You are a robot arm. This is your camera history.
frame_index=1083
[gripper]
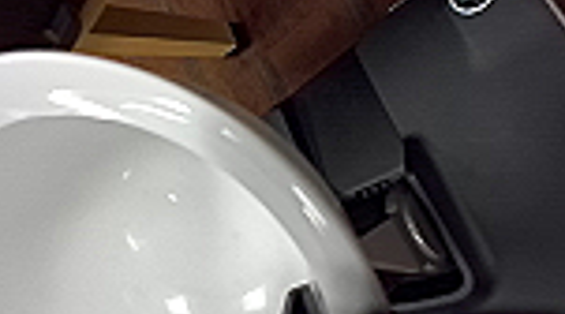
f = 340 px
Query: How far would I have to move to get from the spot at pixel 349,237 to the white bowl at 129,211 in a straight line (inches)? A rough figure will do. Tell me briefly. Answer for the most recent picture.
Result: Close to 4 in.
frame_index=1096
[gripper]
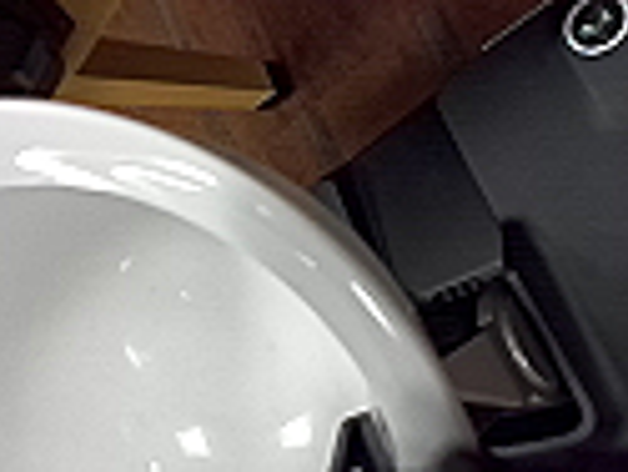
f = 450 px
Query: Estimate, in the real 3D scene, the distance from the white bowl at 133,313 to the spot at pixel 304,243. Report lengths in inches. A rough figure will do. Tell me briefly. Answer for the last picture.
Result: Close to 4 in.
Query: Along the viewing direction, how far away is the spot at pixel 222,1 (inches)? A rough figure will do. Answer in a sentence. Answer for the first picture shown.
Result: That's 42 in.
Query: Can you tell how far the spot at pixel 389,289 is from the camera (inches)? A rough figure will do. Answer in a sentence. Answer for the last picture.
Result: It's about 4 in away.
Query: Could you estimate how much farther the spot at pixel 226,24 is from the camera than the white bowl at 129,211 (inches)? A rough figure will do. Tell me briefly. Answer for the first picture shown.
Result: Looks like 32 in.
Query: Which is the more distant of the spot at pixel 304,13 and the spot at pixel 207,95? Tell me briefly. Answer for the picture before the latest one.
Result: the spot at pixel 304,13
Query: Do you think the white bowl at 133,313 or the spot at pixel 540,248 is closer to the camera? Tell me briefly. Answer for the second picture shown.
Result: Closer: the white bowl at 133,313
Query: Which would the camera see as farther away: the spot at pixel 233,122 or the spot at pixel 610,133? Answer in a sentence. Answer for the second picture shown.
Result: The spot at pixel 233,122 is the farther one.
